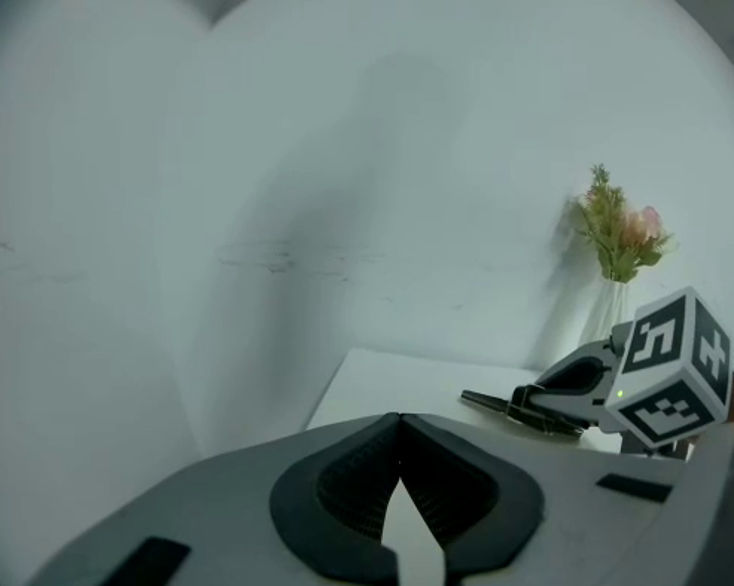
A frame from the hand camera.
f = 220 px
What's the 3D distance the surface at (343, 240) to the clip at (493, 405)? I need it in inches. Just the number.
14.0
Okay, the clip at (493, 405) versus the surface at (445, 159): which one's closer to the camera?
clip at (493, 405)
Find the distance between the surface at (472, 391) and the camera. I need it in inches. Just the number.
10.9
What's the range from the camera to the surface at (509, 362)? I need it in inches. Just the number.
15.0
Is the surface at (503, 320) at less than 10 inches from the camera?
no
